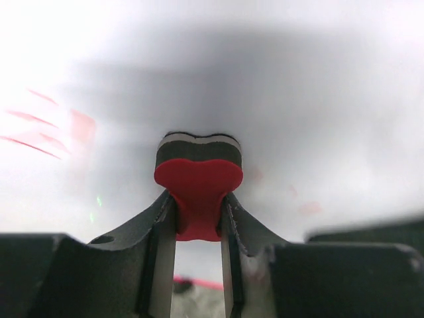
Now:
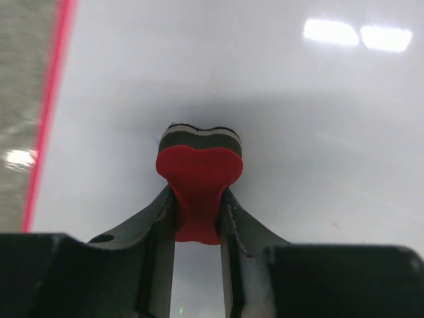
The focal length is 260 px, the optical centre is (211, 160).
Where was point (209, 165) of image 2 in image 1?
moved
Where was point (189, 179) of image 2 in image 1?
moved
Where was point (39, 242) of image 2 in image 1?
on the gripper
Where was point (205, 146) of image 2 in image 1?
moved
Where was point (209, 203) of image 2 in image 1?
moved
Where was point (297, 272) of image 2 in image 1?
on the gripper
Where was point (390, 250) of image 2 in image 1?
on the gripper
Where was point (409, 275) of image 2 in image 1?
on the gripper
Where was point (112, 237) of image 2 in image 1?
on the gripper
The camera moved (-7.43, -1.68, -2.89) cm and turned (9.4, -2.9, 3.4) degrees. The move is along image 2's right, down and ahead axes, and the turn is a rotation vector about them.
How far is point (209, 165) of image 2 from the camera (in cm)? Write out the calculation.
Same point in image 1: it moved, so can't triangulate
Estimated depth: about 11.8 cm
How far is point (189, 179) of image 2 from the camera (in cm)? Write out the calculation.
Same point in image 1: it moved, so can't triangulate
Estimated depth: about 12.1 cm
